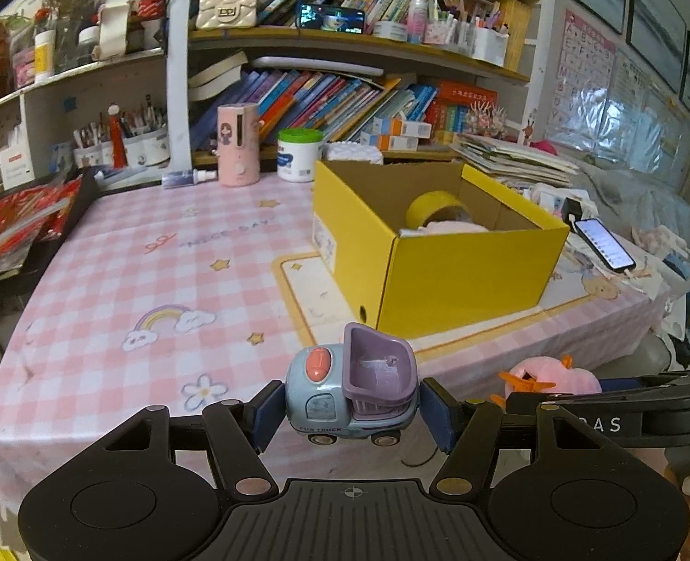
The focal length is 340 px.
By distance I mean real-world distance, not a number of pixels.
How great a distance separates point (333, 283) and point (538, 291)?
0.255 metres

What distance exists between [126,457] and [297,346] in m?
0.258

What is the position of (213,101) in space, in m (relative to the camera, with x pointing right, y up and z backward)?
(-0.303, 0.415, -0.677)

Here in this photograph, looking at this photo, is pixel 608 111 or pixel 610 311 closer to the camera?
pixel 610 311

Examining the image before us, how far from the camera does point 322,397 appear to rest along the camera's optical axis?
119 millimetres

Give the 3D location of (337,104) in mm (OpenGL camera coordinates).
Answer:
(-21, 439, -776)

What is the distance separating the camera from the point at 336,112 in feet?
2.591

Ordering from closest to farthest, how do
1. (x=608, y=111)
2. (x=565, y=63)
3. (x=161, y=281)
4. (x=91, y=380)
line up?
(x=91, y=380) < (x=161, y=281) < (x=565, y=63) < (x=608, y=111)

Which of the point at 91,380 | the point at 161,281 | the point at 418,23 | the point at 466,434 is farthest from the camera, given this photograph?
the point at 418,23

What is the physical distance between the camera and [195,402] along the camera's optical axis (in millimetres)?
252

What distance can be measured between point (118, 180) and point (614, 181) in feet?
6.568

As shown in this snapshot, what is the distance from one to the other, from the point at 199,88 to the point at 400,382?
0.749m

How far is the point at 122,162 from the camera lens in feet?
1.947

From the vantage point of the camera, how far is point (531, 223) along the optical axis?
0.385 metres

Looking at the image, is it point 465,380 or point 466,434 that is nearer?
point 466,434

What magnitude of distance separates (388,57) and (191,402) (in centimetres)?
92.3

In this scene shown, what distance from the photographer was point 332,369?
4.95 inches

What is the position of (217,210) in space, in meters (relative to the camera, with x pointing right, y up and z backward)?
(-0.217, 0.122, -0.555)

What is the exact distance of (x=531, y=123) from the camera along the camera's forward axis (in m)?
0.865

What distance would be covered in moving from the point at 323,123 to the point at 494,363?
70.1 centimetres

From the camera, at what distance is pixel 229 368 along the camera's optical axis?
0.287 m

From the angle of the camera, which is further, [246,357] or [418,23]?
[418,23]

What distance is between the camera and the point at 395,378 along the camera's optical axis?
128 millimetres
